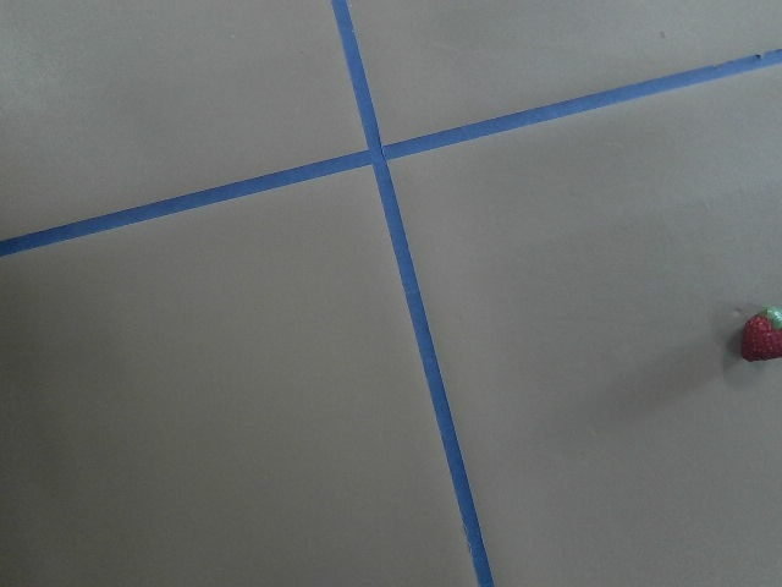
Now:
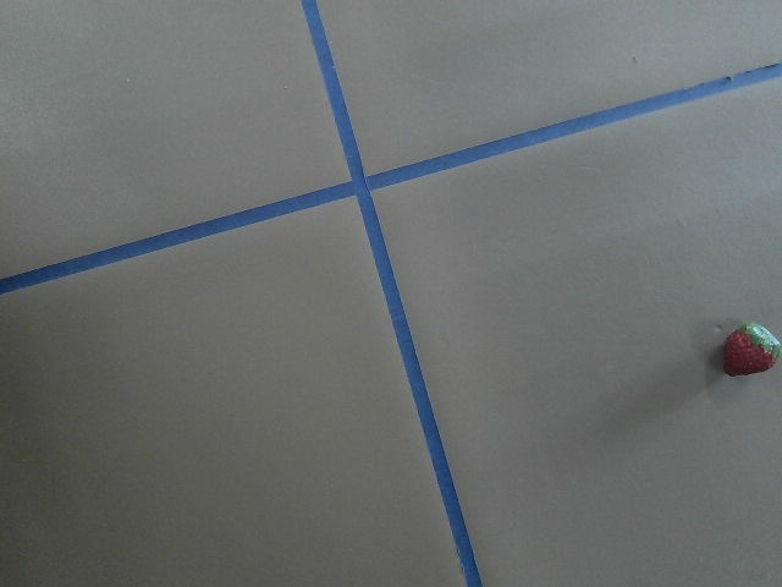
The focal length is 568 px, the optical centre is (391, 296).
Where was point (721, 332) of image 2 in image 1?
[741, 315]
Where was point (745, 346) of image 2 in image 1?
[766, 330]
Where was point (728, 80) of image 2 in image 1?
[758, 58]
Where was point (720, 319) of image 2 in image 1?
[740, 303]
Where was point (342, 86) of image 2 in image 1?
[361, 51]
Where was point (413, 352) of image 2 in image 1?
[426, 328]
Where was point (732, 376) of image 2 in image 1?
[750, 361]
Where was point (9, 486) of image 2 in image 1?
[9, 451]
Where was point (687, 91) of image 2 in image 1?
[715, 68]
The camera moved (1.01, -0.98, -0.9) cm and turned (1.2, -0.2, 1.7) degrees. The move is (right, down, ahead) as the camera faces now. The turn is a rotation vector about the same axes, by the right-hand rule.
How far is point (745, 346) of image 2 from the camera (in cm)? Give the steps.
In image 1: (766, 330)
Lens distortion: small
Without the rotation = (766, 330) rotated by (-1.2, 0.2, -1.7) degrees = (770, 331)
Disparity in x = 770 − 745 = 25 px
Pixels from centre = 770 − 391 = 379 px
Depth = (focal length × move right − pixels from centre × move ahead) ÷ disparity = (568 × 1.01 − 379 × (-0.9)) ÷ 25 = (573.68 − (-341.1)) ÷ 25 = 914.78 ÷ 25 = 36.6 cm
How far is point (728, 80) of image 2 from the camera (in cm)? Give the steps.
In image 1: (758, 58)
Lens distortion: small
Without the rotation = (758, 58) rotated by (-1.2, 0.2, -1.7) degrees = (751, 61)
Disparity in x = 751 − 728 = 23 px
Pixels from centre = 751 − 391 = 360 px
Depth = (focal length × move right − pixels from centre × move ahead) ÷ disparity = (568 × 1.01 − 360 × (-0.9)) ÷ 23 = (573.68 − (-324)) ÷ 23 = 897.68 ÷ 23 = 39.0 cm
